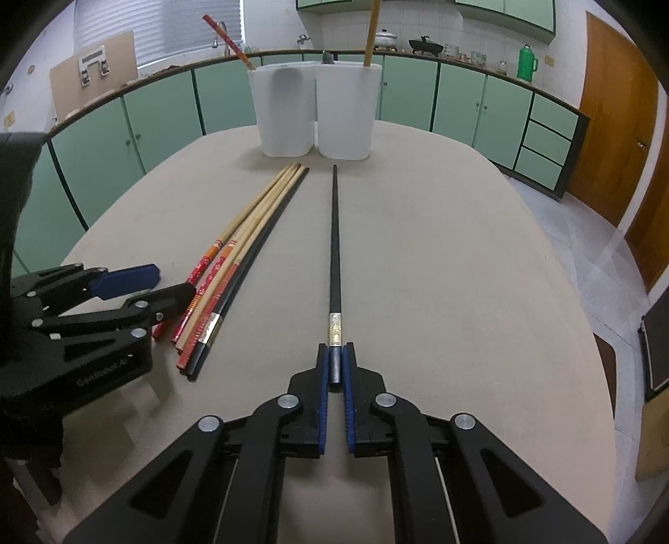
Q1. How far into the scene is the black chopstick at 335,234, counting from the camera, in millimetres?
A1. The depth is 177 mm.

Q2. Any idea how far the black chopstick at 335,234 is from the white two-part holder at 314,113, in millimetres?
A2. 177 mm

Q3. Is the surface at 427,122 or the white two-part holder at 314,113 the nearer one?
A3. The white two-part holder at 314,113 is closest.

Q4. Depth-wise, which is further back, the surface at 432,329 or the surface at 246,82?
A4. The surface at 246,82 is further away.

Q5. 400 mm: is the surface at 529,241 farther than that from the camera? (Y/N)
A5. N

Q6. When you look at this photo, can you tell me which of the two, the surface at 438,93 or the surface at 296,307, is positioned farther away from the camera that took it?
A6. I'd go with the surface at 438,93.

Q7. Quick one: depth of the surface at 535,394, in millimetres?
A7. The camera is 99 mm from the surface at 535,394.

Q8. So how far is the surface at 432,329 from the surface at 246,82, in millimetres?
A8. That's roughly 1793 mm.

